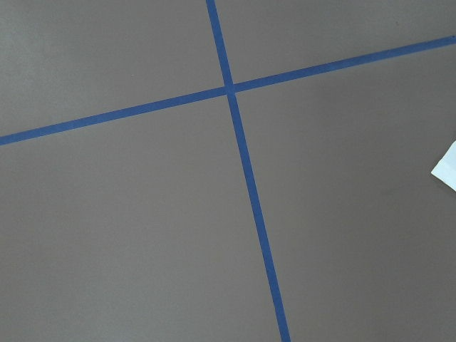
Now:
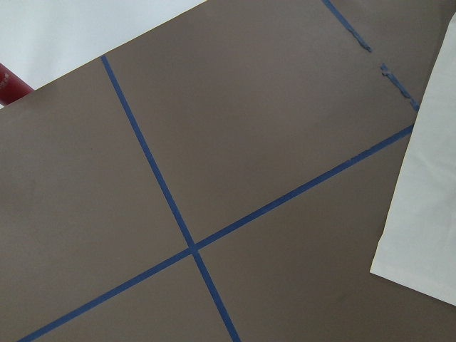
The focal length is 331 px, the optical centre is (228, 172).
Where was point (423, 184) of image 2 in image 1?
out of view
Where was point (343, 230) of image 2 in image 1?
[417, 117]
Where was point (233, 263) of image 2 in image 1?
[274, 120]
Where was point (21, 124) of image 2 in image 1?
out of view
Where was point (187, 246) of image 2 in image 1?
[223, 85]
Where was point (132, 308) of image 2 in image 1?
[139, 139]
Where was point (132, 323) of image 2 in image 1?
[135, 155]
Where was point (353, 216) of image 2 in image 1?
[434, 105]
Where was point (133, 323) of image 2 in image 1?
[137, 156]
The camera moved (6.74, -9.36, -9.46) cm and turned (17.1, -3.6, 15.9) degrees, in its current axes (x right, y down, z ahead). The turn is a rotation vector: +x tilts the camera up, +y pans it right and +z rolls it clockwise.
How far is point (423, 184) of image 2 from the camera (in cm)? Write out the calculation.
In image 1: out of view, so can't triangulate
Estimated depth ≈ 47.4 cm
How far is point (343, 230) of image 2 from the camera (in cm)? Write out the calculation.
In image 1: (417, 117)
Lens distortion: small
With the camera's turn undone = (417, 117) rotated by (-17.1, 3.6, -15.9) degrees = (430, 162)
Disparity in x = 430 - 343 = 87 px
Pixels from centre = 430 - 228 = 202 px
Depth = (focal length × move right - pixels from centre × move ahead) / disparity = (331 × 6.74 - 202 × (-9.46)) / 87 = (2230.94 - (-1910.92)) / 87 = 4141.86 / 87 = 47.6 cm
